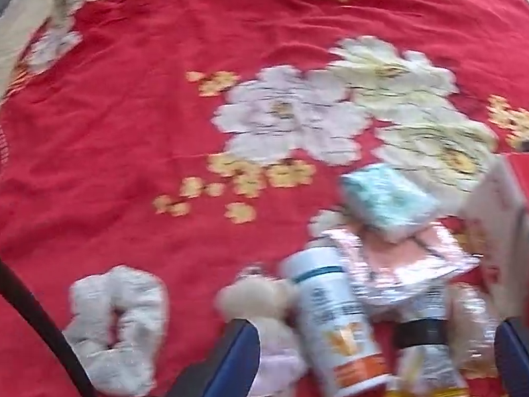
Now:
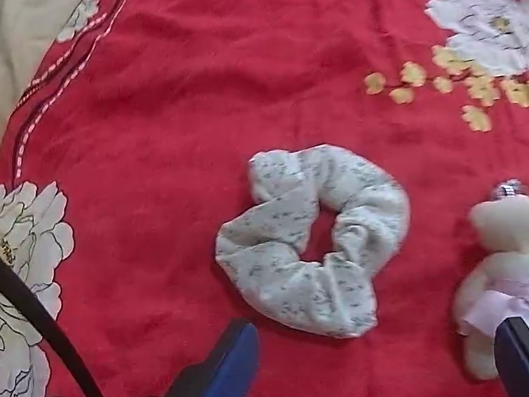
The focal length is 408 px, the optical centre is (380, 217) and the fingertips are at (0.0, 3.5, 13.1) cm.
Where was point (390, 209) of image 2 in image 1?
[156, 306]
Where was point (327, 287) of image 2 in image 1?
[116, 365]
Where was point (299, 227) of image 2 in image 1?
[97, 328]
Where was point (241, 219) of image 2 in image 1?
[69, 327]
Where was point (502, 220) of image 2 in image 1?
[231, 300]
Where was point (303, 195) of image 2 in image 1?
[97, 307]
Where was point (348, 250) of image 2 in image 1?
[126, 339]
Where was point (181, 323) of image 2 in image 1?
out of view
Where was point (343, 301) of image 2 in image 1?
[129, 373]
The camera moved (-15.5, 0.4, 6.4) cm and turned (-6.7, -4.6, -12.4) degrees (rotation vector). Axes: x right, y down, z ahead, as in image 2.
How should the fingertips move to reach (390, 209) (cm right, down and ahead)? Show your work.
Same point in image 1: (156, 306)
Lens distortion: too large to triangulate
Depth by eye: about 21.2 cm
Right of the camera = (x - centre x) * depth / focal length = (390 - 380) * 21.2 / 408 = 0.5 cm
Down from the camera = (y - centre y) * depth / focal length = (209 - 217) * 21.2 / 408 = -0.4 cm
Offset = (right, down, depth) - fingertips = (0.5, -0.4, 21.2) - (0.0, 3.5, 13.1) = (0.5, -3.9, 8.1) cm
Between the fingers? no
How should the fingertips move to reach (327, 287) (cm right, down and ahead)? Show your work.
Same point in image 1: (116, 365)
Lens distortion: too large to triangulate
Depth by eye: about 18.2 cm
Right of the camera = (x - centre x) * depth / focal length = (327 - 380) * 18.2 / 408 = -2.4 cm
Down from the camera = (y - centre y) * depth / focal length = (287 - 217) * 18.2 / 408 = 3.1 cm
Offset = (right, down, depth) - fingertips = (-2.4, 3.1, 18.2) - (0.0, 3.5, 13.1) = (-2.4, -0.4, 5.1) cm
Between the fingers? no
